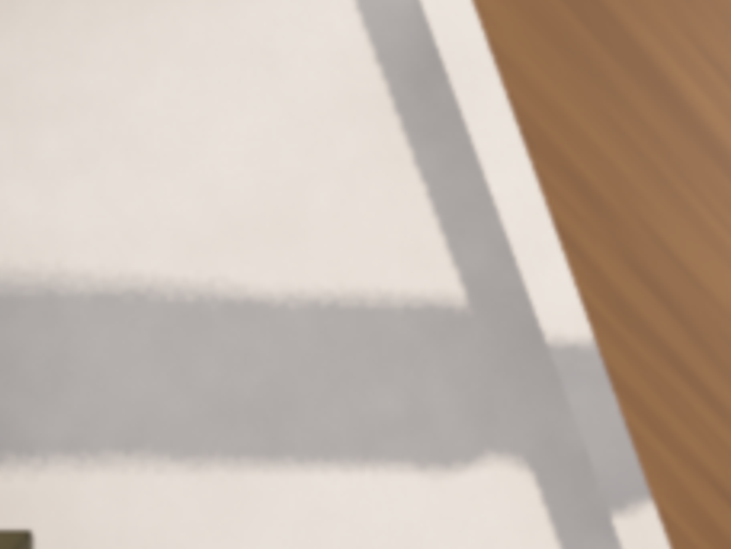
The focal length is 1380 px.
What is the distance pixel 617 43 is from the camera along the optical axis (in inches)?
8.37

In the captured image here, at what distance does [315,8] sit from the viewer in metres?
0.210

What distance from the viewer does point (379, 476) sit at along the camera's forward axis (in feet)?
0.744

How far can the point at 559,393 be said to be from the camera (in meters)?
0.223

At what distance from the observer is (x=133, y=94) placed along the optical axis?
0.214 metres

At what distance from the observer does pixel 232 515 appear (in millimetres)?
229

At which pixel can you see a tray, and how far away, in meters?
(133, 268), 0.220 meters
